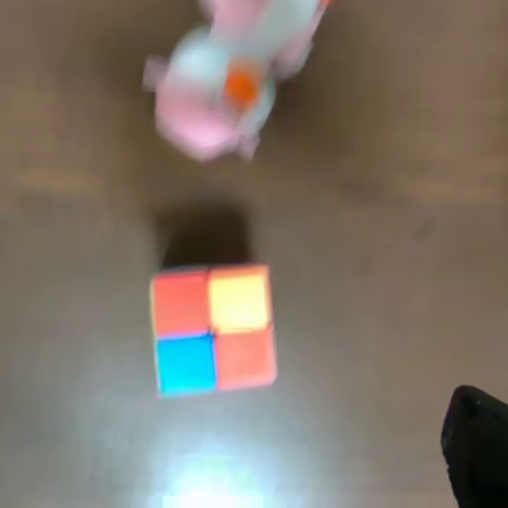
Q: Distance of the colour cube from the gripper fingertips? Report lengths in metres. A rough figure will do. Number only.
A: 0.11
